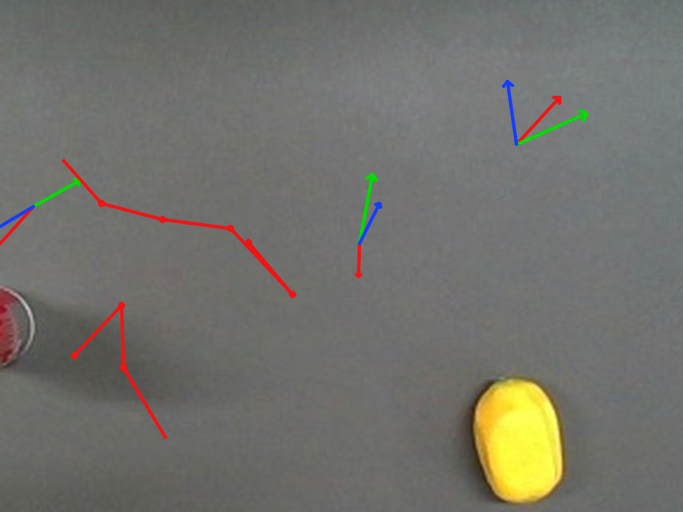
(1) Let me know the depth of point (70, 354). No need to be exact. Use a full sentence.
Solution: From where the picture was taken, point (70, 354) is about 58 cm away.
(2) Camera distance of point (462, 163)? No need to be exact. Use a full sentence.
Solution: The distance from the camera to point (462, 163) is 58 cm.
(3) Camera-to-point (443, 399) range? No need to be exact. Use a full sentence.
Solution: The depth of point (443, 399) is 59 cm.
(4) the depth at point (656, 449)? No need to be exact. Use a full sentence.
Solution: Point (656, 449) lies at roughly 59 cm from the camera.
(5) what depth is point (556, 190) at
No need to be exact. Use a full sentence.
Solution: From where the picture was taken, point (556, 190) is about 58 cm away.
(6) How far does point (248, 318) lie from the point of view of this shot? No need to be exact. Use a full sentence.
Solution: The depth of point (248, 318) is 58 cm.
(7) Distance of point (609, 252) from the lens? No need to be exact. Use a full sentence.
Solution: From where the picture was taken, point (609, 252) is about 59 cm away.
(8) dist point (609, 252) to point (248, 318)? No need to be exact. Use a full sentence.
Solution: A string stretched from point (609, 252) to point (248, 318) would measure 23 cm.
